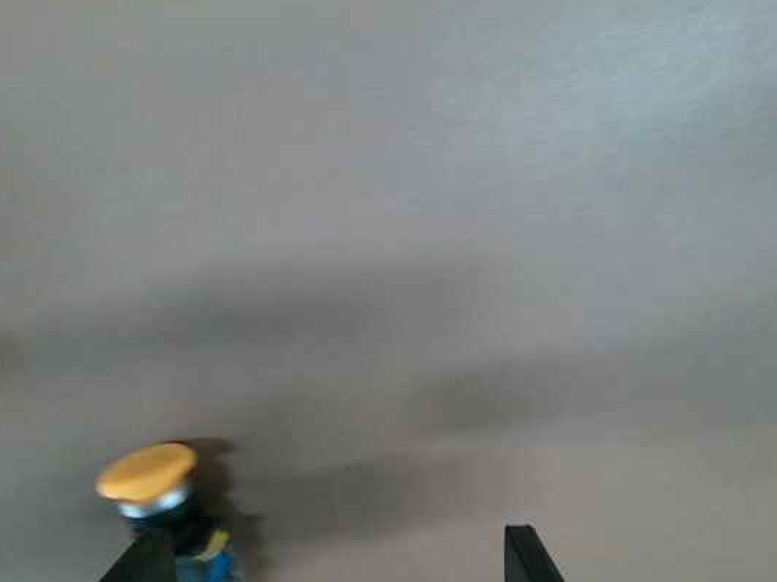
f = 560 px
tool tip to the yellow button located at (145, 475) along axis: 6.6 centimeters
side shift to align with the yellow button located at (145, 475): left by 8.3 centimeters
